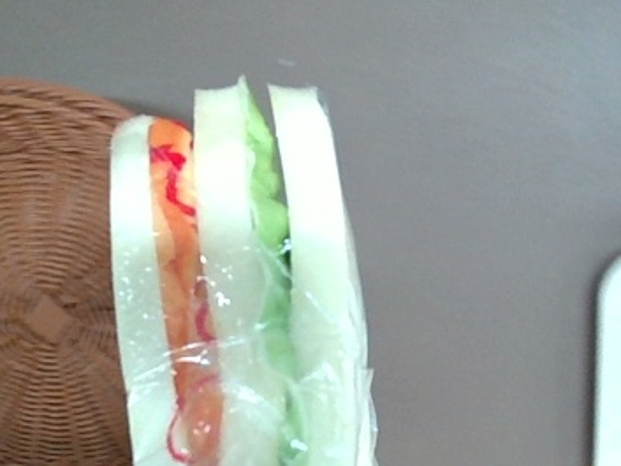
Give a pixel on the sandwich, and its distance along the optical axis in centimetres. Format: JSON
Answer: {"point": [236, 347], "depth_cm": 12.6}
